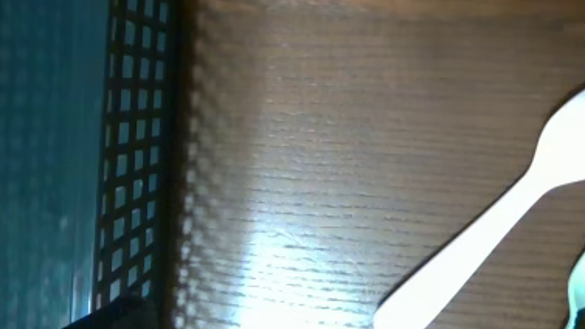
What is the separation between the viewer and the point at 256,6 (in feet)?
0.768

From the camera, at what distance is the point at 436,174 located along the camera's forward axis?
22.7cm

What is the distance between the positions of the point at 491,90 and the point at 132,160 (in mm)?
155

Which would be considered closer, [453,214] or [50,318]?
[453,214]

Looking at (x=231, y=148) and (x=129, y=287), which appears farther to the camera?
(x=231, y=148)

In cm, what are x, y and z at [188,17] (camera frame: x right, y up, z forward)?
(-4.7, 6.8, 24.1)

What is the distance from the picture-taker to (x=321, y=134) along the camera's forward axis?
0.235 meters

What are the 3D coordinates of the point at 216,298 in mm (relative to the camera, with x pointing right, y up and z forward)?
(-36, -66, 257)

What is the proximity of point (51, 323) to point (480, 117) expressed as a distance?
0.771ft

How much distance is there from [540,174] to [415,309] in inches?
3.41

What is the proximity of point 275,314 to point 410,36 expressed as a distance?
5.82 inches

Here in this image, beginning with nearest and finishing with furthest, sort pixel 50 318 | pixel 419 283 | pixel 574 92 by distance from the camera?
pixel 574 92
pixel 419 283
pixel 50 318

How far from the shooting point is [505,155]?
21.9cm

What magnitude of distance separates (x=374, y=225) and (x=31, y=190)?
0.552 feet

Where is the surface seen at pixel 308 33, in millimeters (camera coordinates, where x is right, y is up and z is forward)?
(8, 60, 231)

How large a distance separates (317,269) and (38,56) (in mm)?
166

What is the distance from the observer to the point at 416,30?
22.0 cm

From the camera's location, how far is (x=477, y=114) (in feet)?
0.720

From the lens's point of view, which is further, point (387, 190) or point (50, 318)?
point (50, 318)

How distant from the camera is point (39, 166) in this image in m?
0.262

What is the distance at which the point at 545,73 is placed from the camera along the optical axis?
0.211m

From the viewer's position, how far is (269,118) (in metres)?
0.240

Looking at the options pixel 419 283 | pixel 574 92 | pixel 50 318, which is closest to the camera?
pixel 574 92
